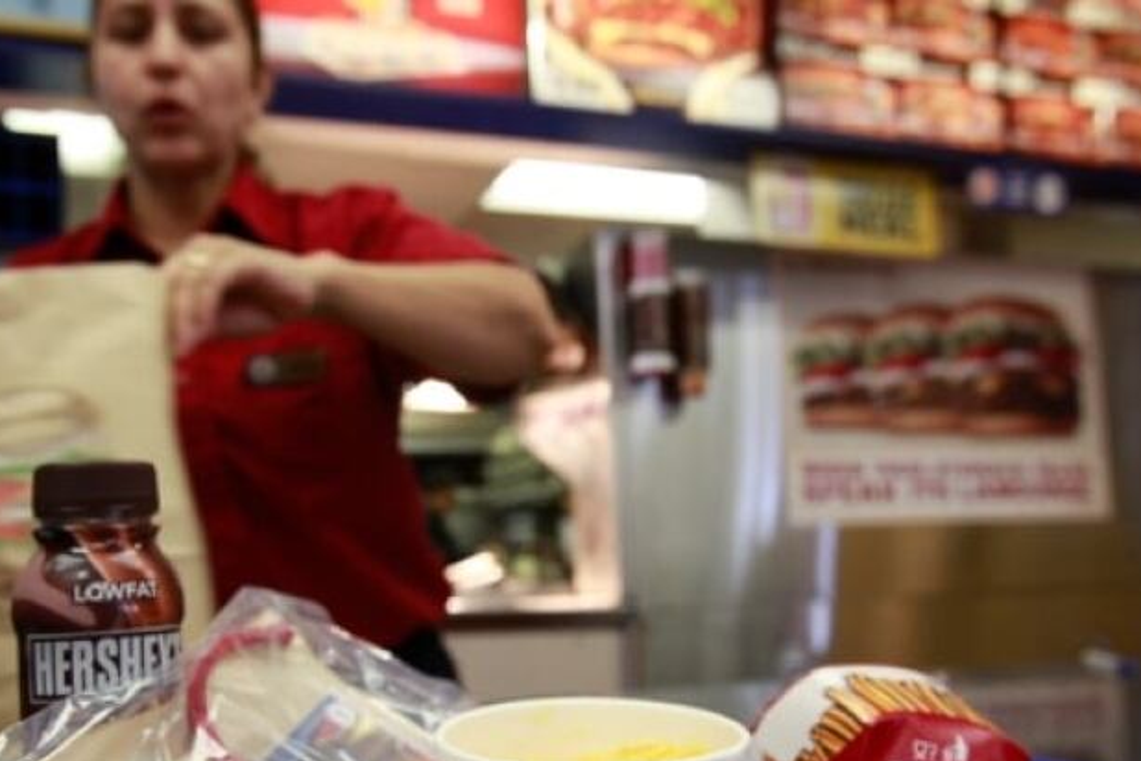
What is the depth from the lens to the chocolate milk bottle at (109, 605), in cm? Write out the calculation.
Edge pixels: (94, 461), (94, 692)
True size across the view ≈ 10.1 cm
Apparent size = 692 − 461 = 231 px
Focal length ≈ 1150 px
Depth = focal length × true size ÷ apparent size = 1150 × 10.1 ÷ 231 = 50.3 cm
